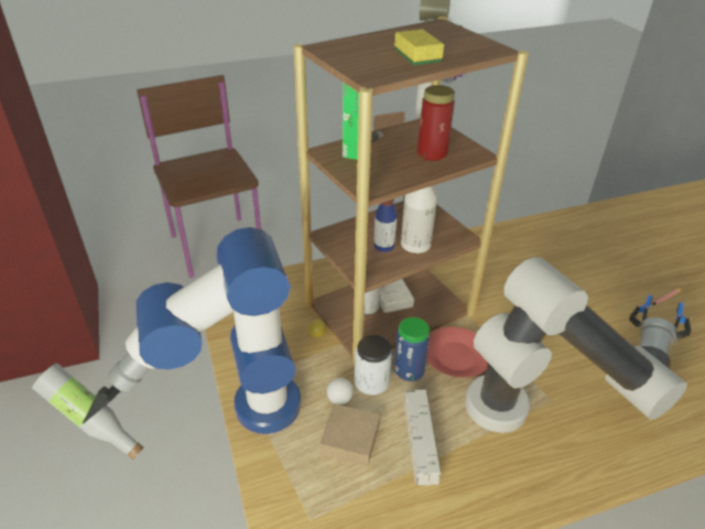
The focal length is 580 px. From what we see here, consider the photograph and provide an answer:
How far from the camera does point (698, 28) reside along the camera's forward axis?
2.401 meters

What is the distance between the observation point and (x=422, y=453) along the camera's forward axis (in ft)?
3.712

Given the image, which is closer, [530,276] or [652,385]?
[530,276]

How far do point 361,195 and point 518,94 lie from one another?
0.363m

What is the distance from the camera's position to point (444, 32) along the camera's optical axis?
1.155 metres

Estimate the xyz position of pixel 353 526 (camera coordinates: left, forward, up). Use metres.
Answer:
(0.000, 1.059, -0.475)

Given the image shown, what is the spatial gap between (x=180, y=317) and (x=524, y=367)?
63.6 cm

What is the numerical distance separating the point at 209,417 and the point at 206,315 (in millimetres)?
1445

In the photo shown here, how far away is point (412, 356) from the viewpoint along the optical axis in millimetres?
1259

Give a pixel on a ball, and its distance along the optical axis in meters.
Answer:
[339,391], 1.231 meters

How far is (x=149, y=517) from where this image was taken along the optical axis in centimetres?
199.2

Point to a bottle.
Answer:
(384, 226)

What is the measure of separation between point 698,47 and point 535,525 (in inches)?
86.72

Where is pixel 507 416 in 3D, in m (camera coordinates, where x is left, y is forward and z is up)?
(-0.318, 1.209, -0.312)

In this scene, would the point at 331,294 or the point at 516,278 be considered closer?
the point at 516,278

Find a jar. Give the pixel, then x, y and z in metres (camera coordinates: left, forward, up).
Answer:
(372, 364), at (-0.042, 1.223, -0.209)

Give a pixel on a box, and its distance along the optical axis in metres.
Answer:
[396,297], 1.472 metres

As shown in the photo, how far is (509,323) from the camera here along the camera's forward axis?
1.112 meters

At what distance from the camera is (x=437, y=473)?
110.0 cm

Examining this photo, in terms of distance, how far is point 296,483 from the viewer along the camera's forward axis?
1121 mm

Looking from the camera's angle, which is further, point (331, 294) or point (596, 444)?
point (331, 294)
